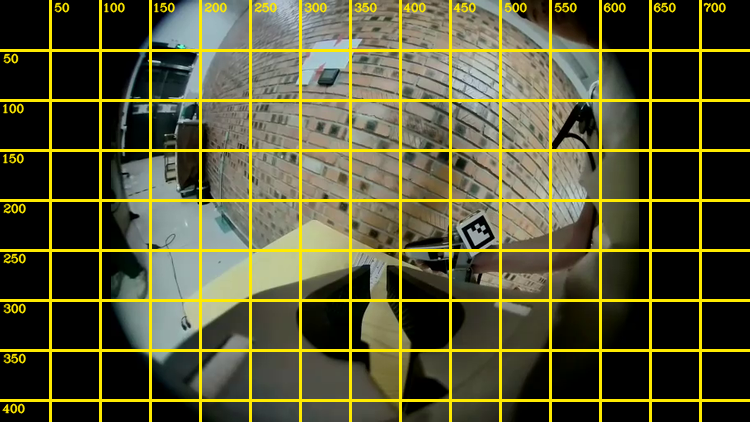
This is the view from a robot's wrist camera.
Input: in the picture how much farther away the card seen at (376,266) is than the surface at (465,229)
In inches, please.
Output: 5.3in
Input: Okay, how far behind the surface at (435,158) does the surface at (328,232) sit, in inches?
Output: 5.2in
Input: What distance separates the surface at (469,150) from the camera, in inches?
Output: 15.3in
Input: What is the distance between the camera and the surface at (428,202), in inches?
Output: 18.8in
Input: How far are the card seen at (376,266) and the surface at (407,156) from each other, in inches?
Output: 15.6in
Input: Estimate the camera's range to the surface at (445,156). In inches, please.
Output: 16.3in
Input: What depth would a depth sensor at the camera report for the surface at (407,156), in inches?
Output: 17.5in
